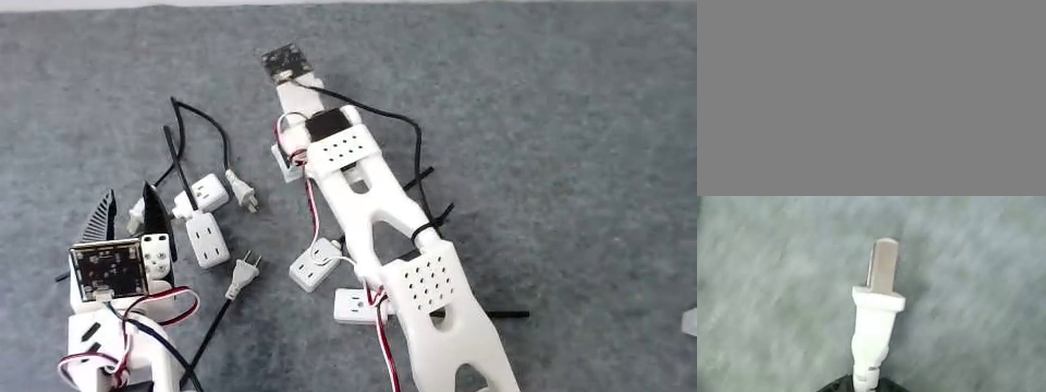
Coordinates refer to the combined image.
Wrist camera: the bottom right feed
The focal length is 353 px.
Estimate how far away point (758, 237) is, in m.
0.130
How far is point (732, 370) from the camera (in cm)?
12.8
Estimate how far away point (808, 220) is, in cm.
13.0
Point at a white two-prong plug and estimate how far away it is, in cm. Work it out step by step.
Location: (871, 325)
Edges: (876, 387), (880, 238)
Size in pixels = √((880 - 876)² + (387 - 238)²) = 149 px
Physical size ≈ 4.9 cm
Depth = focal length · physical size / size in pixels = 353 · 4.9 / 149 = 11.6 cm
